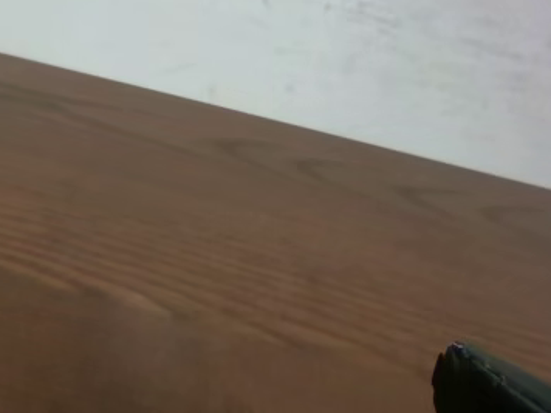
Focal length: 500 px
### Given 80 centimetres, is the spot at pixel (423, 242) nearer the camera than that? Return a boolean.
true

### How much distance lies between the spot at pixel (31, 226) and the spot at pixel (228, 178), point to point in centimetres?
18.6 centimetres

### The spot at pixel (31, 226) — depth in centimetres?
33.8 centimetres

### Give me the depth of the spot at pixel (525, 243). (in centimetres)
52.4 centimetres

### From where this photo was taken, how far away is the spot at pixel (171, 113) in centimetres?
54.9 centimetres

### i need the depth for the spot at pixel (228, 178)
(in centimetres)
46.6 centimetres

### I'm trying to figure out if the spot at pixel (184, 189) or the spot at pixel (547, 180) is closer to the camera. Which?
the spot at pixel (184, 189)

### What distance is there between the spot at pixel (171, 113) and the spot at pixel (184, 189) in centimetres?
15.3 centimetres

